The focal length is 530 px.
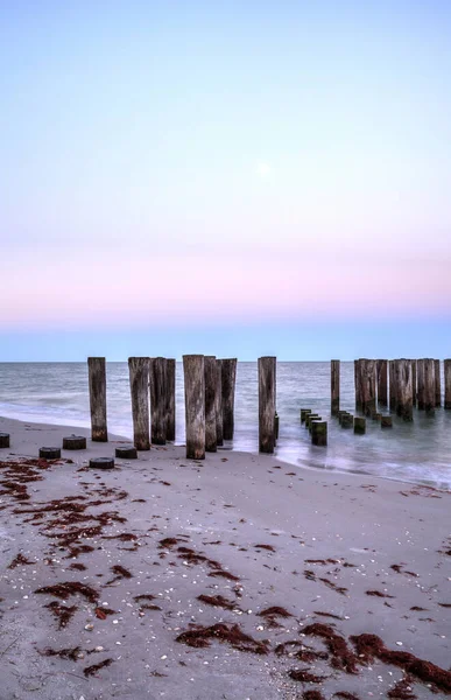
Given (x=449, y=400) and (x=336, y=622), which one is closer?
(x=336, y=622)

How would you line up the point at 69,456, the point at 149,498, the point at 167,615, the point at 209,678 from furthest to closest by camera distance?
1. the point at 69,456
2. the point at 149,498
3. the point at 167,615
4. the point at 209,678

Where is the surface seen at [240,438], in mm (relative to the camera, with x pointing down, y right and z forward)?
(2461, 424, 14828)

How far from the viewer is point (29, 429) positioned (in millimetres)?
12445

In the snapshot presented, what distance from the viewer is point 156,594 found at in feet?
12.1

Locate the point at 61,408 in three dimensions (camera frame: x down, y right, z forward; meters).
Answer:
(2.72, -7.61, 24.55)

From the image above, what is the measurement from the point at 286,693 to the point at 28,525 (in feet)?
9.67

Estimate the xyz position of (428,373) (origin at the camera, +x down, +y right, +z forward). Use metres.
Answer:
(1.02, 8.63, 22.58)

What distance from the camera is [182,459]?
898cm

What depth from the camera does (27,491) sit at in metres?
6.00

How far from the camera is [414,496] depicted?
26.5 ft

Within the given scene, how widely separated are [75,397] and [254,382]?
22930 mm

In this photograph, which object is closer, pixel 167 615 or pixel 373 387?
pixel 167 615

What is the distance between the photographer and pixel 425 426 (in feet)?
61.8

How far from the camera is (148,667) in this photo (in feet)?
9.37

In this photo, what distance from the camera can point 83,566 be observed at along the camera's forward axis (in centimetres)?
402

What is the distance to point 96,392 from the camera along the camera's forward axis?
10.4 m

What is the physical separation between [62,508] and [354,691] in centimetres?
346

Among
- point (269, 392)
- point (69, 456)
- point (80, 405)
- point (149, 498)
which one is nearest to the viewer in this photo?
point (149, 498)

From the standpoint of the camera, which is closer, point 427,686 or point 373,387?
point 427,686

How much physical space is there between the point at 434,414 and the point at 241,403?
9880 millimetres

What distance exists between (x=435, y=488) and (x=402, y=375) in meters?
11.1

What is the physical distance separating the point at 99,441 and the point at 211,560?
6.54m
